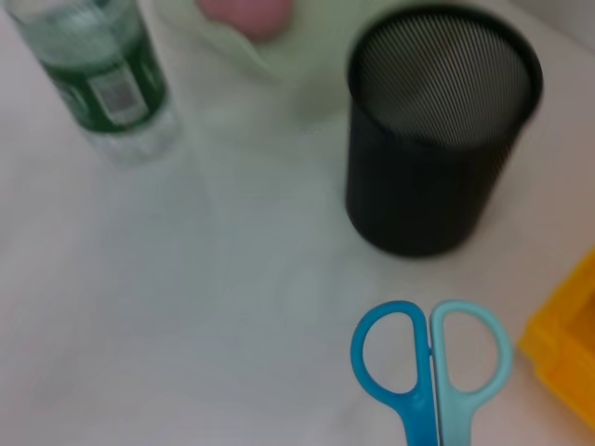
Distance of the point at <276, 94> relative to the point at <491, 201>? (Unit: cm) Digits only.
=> 15.7
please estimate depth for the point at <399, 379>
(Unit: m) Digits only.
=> 0.291
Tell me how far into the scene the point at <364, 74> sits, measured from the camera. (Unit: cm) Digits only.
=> 26.7
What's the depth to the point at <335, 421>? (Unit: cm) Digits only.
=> 28.2
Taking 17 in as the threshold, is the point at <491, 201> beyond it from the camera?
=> No
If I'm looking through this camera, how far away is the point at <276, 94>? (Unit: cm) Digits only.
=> 38.3
